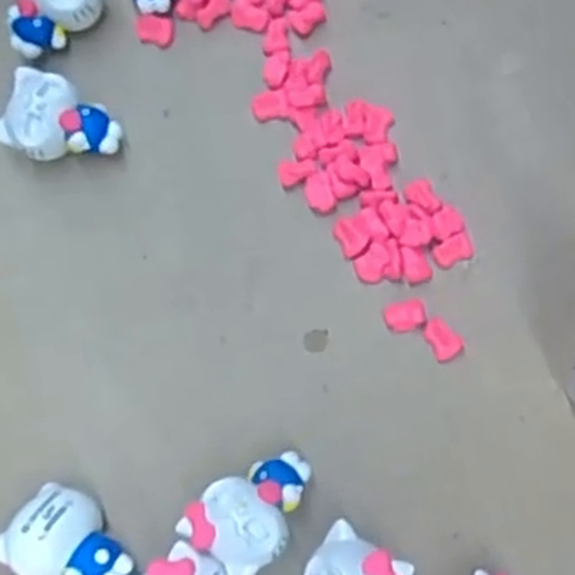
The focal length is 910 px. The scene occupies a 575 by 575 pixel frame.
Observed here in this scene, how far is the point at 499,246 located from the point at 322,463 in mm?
83

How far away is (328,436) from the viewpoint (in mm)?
265

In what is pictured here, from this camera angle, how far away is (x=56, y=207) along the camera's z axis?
30.0cm

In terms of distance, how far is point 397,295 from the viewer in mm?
271

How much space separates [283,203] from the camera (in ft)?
0.940

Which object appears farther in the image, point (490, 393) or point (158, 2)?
point (158, 2)

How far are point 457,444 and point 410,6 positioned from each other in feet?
0.467

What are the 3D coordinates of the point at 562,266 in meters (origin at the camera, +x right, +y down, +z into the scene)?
(0.083, -0.006, 0.266)

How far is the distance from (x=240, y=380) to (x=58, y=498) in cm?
5.8

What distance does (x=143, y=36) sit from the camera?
0.309 metres

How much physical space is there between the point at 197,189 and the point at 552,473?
139 millimetres

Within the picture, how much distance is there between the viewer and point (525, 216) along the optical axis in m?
0.271

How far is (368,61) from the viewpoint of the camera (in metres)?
0.294

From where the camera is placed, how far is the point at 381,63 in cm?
29.3

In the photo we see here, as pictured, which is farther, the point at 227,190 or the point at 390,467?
the point at 227,190

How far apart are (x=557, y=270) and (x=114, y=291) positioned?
5.28 inches

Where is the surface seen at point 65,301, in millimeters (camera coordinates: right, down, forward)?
(-66, 4, 291)

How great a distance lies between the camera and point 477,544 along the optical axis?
0.250m

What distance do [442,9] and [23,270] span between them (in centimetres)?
15.6

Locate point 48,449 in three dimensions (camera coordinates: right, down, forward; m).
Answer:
(-0.068, 0.047, 0.278)

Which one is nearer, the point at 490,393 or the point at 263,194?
the point at 490,393
